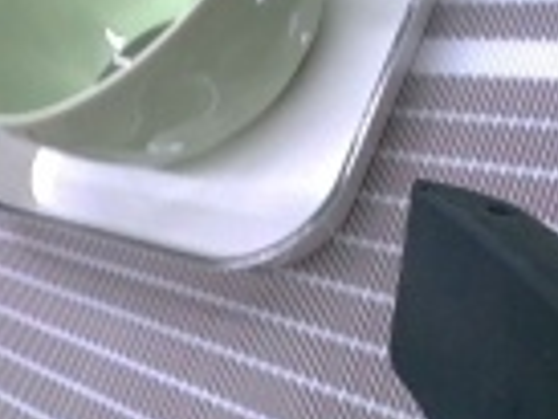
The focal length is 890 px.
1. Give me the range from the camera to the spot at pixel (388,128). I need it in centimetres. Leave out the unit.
24.8
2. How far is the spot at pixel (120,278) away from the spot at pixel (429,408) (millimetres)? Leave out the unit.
179
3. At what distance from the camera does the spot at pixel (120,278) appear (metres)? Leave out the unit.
0.272
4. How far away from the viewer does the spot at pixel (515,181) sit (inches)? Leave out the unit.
8.7
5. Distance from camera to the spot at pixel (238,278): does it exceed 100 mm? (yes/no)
yes
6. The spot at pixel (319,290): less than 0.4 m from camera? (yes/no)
yes
